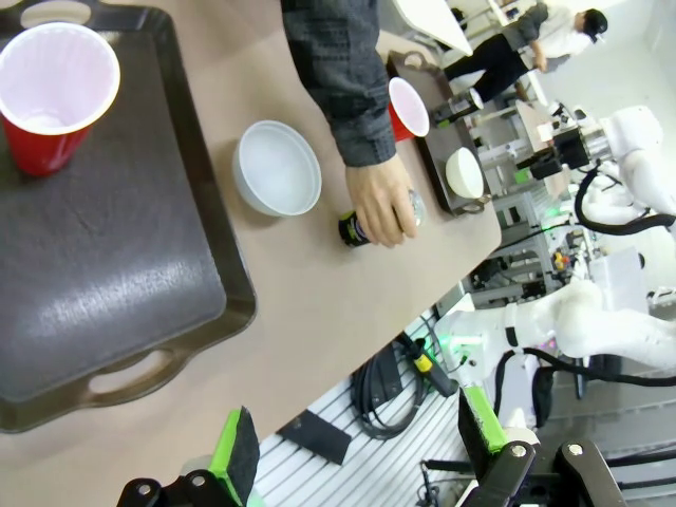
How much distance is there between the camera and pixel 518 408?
1117 mm

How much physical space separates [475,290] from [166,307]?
2.450m

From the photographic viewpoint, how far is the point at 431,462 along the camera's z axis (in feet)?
2.167

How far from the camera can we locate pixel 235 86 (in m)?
0.448

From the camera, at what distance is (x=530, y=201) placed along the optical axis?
2.058 meters

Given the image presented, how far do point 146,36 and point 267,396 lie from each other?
438 mm

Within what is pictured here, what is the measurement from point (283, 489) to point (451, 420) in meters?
0.534

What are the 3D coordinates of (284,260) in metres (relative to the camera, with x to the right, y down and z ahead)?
(-0.063, 0.001, 0.451)

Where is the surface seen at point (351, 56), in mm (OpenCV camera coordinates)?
(15, -226, 386)

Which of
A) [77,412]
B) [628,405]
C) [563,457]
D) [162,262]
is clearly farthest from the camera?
[628,405]

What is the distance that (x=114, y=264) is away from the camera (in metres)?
0.302

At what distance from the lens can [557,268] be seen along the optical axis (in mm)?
2030

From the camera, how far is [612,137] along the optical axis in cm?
59.5

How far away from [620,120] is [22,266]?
92.7 centimetres

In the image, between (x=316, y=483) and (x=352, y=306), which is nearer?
(x=352, y=306)

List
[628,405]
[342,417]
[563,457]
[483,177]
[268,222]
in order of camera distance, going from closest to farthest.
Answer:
[563,457]
[268,222]
[342,417]
[483,177]
[628,405]

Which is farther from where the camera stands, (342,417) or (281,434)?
(342,417)

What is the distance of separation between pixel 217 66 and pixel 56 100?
0.226 meters

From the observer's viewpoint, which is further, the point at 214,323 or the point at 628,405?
the point at 628,405

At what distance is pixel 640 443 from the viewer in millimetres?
2048

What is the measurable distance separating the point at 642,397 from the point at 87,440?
137.69 inches

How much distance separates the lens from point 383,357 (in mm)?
742

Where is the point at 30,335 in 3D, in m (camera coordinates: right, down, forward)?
(-0.247, 0.061, 0.233)
